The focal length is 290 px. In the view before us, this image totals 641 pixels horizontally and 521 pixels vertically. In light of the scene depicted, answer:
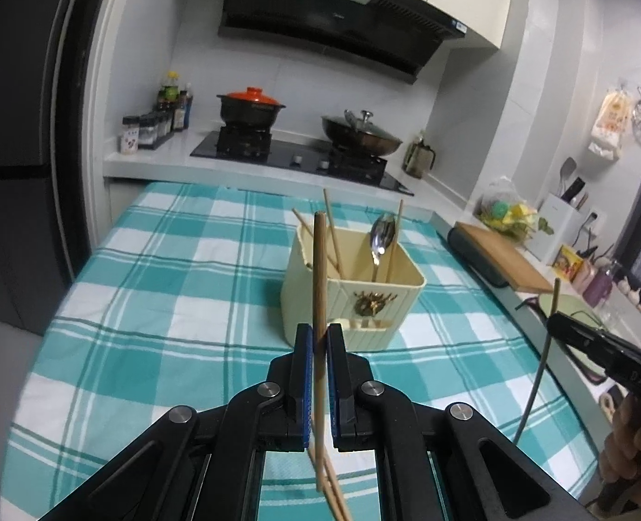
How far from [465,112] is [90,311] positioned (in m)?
1.39

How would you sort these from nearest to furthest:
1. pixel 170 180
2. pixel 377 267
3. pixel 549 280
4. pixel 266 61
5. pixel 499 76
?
pixel 377 267
pixel 170 180
pixel 549 280
pixel 499 76
pixel 266 61

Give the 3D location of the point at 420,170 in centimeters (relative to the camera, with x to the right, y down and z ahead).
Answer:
(48.3, -43.5, 127.6)

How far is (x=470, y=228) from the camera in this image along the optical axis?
0.77m

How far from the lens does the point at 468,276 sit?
690 mm

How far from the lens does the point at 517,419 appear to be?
322 millimetres

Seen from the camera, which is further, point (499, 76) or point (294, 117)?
point (294, 117)

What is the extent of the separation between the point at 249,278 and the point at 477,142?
3.378ft

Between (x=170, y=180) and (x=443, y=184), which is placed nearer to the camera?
(x=170, y=180)

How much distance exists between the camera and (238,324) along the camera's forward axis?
37.1 centimetres

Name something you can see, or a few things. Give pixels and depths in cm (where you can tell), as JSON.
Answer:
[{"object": "wooden chopstick", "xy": [318, 277], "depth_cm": 13.2}, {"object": "cream utensil holder", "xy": [355, 295], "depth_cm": 31.8}, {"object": "orange-lidded pot", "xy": [251, 107], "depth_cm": 81.6}, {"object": "dark fridge", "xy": [8, 138]}, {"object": "metal spoon", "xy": [383, 236], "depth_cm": 41.8}, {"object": "wok", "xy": [360, 133], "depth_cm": 88.2}]

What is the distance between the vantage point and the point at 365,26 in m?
0.83

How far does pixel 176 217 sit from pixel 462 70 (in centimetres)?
132.7

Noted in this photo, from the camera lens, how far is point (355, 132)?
2.903ft

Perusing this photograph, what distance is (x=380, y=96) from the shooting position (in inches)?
46.33

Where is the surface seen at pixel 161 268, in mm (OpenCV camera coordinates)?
(-258, 13, 414)

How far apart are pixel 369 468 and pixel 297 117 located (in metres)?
1.28

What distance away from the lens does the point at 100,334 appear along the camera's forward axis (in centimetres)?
27.7
